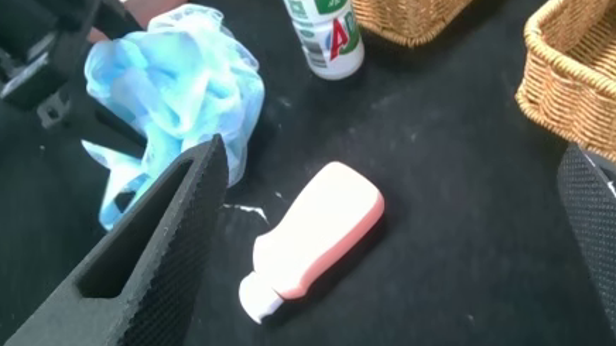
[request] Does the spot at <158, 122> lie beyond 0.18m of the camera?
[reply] Yes.
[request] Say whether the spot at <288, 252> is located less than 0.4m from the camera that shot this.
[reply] Yes.
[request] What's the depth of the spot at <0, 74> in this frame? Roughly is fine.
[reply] About 0.31m.
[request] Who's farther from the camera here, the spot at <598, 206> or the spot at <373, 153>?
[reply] The spot at <373, 153>.
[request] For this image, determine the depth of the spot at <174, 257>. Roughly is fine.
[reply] About 0.10m.
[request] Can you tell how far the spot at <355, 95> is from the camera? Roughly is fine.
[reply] About 0.39m.
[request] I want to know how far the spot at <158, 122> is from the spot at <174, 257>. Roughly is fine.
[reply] About 0.26m.
